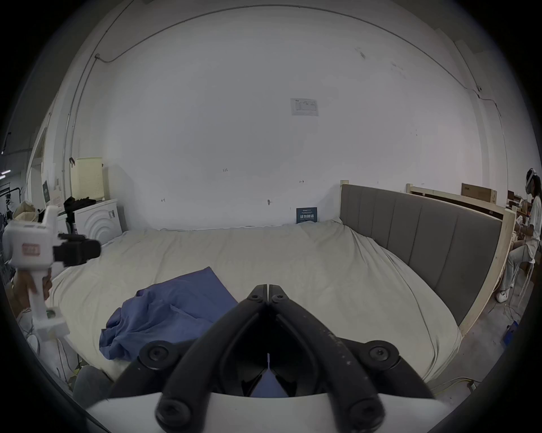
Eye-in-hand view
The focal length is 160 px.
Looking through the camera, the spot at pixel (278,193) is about 126.1 cm away.
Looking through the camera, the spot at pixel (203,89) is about 102.1 cm away.
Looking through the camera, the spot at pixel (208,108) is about 107.3 cm away.
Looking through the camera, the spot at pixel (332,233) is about 92.9 cm away.
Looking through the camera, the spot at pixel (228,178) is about 122.5 cm away.
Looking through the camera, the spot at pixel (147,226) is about 130.8 cm away.
